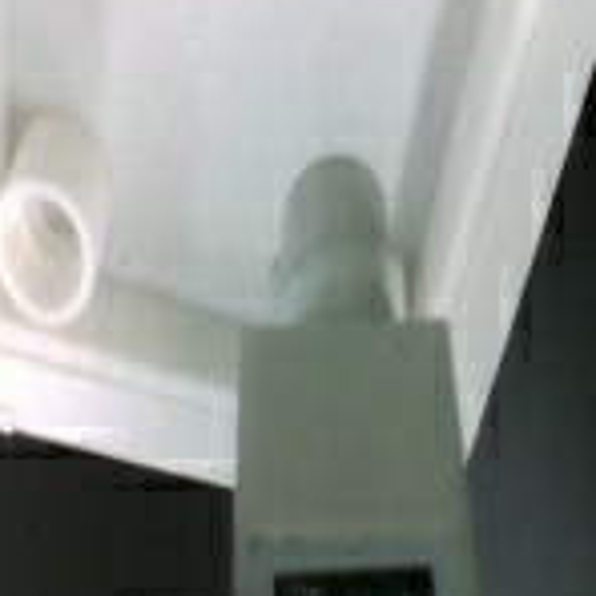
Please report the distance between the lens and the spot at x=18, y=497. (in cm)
30.5 centimetres

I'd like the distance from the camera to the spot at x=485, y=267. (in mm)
227 millimetres

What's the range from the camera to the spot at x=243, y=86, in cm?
23.0 centimetres

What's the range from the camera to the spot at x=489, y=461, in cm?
30.1 centimetres

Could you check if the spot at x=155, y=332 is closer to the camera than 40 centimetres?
yes

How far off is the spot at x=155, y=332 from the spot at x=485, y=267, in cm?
12.5 centimetres

